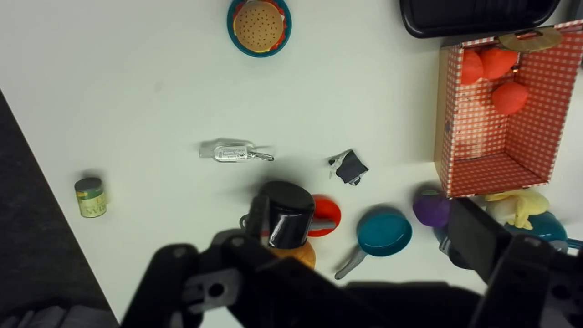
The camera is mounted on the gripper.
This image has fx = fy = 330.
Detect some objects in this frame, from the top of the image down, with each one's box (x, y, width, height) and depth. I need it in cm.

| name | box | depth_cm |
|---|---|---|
| teal bowl | [227, 0, 65, 58] | 49.6 |
| toy hamburger | [227, 0, 64, 57] | 45.5 |
| red checkered box | [435, 20, 148, 177] | 66.1 |
| red toy vegetable | [480, 48, 38, 31] | 53.4 |
| red toy vegetable | [461, 50, 23, 35] | 52.8 |
| red toy vegetable | [491, 82, 38, 33] | 57.6 |
| small green can | [75, 177, 32, 41] | 59.1 |
| purple toy eggplant | [413, 190, 38, 37] | 66.1 |

